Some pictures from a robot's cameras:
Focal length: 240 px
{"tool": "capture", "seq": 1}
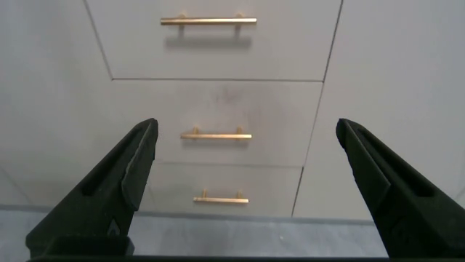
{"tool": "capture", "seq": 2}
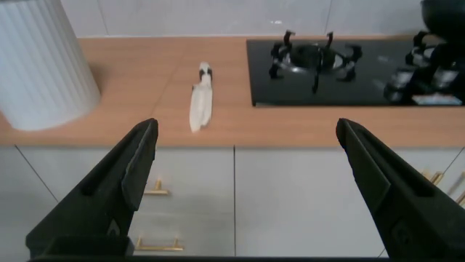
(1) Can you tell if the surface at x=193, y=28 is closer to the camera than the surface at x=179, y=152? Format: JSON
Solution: {"answer": false}
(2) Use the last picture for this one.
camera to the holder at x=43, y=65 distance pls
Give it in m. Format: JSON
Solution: {"answer_m": 0.395}
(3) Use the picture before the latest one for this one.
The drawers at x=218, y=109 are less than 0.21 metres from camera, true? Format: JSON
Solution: {"answer": false}
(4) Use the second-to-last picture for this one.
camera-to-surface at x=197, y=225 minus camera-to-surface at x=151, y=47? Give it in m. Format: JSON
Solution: {"answer_m": 0.351}
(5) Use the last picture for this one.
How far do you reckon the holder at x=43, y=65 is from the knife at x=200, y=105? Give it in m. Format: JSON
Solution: {"answer_m": 0.269}
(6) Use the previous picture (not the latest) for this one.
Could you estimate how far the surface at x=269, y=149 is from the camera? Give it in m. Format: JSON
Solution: {"answer_m": 0.536}
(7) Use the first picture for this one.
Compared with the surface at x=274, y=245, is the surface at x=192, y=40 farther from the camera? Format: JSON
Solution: {"answer": false}
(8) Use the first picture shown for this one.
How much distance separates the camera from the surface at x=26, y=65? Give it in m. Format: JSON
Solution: {"answer_m": 0.424}
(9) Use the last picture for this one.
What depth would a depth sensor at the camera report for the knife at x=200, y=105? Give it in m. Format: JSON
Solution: {"answer_m": 0.471}
